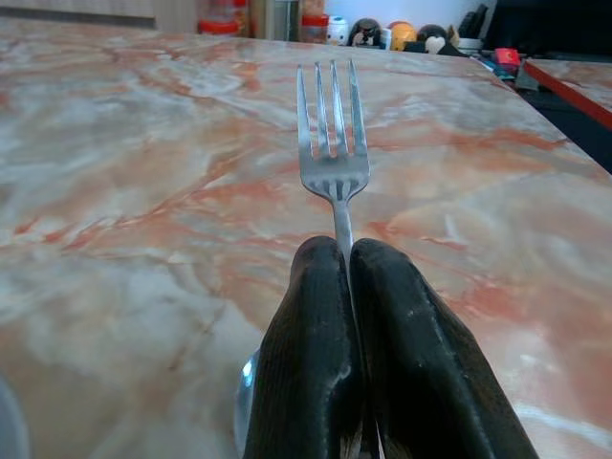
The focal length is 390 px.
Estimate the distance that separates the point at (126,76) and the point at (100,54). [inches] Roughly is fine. 5 inches
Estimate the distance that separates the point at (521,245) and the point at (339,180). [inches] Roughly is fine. 8 inches
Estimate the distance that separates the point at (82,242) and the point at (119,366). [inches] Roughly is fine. 4 inches
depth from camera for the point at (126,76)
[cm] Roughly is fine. 50 centimetres
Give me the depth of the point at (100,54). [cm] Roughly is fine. 57 centimetres
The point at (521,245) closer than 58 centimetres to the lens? yes
